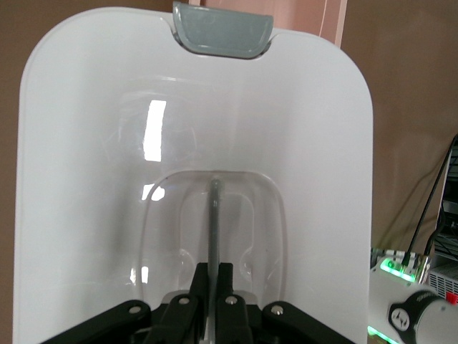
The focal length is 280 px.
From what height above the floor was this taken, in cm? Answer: 49.7
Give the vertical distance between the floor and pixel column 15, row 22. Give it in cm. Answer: 0.0
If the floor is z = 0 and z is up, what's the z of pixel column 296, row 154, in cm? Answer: 32.0
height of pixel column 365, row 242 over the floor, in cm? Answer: 34.7
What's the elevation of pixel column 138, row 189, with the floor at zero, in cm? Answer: 29.8
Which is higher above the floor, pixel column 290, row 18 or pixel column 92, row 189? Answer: pixel column 92, row 189
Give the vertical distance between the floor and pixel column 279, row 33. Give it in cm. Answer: 33.3
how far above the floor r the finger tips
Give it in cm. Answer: 34.4
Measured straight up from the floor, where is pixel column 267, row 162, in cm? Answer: 31.1
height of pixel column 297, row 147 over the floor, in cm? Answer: 32.0
